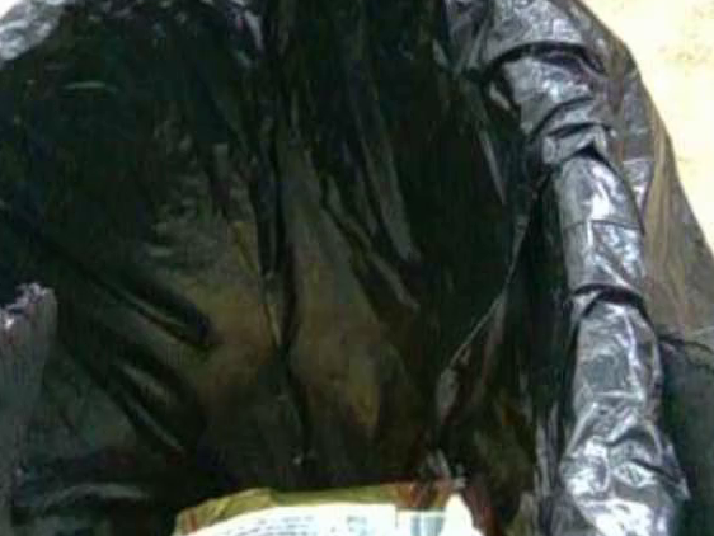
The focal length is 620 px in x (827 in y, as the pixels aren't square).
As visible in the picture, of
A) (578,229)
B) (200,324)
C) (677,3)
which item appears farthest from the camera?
(677,3)

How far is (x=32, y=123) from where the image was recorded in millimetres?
208

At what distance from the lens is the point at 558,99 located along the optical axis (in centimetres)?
14.7

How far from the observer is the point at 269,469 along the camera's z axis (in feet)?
1.067

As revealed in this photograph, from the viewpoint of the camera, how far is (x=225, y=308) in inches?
11.07

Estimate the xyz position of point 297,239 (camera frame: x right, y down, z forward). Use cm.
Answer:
(-2.4, -0.9, 25.1)

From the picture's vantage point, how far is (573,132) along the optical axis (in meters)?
0.144

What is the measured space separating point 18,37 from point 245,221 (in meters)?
0.097

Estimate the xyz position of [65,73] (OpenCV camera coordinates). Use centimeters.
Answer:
(-9.9, -5.0, 20.2)

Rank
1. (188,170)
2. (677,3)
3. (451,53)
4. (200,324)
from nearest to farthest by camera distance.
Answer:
(451,53) → (188,170) → (200,324) → (677,3)

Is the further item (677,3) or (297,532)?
(677,3)

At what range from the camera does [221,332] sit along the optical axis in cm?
29.3

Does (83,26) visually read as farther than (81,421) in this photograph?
No

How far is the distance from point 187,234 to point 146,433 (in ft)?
0.306

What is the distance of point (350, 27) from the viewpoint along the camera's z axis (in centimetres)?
19.7

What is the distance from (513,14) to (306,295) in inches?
5.26

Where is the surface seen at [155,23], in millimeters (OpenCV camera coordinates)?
(-68, -62, 203)

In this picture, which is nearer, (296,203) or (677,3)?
(296,203)

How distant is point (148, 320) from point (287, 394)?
77 mm

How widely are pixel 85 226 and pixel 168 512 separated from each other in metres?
0.130

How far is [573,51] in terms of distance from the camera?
0.154 metres

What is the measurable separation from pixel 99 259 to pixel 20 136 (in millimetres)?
58

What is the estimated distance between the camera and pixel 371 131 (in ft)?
0.695
